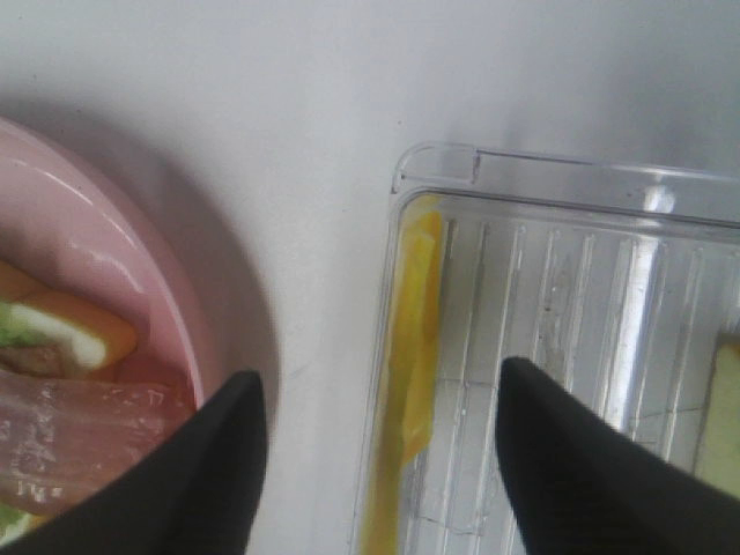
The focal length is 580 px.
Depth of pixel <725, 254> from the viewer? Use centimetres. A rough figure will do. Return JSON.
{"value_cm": 18}
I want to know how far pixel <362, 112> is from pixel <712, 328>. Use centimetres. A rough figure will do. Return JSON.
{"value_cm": 13}
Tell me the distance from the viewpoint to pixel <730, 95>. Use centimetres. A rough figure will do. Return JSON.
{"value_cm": 18}
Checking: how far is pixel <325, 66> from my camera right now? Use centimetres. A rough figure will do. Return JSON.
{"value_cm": 19}
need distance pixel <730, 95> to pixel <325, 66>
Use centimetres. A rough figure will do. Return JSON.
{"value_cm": 13}
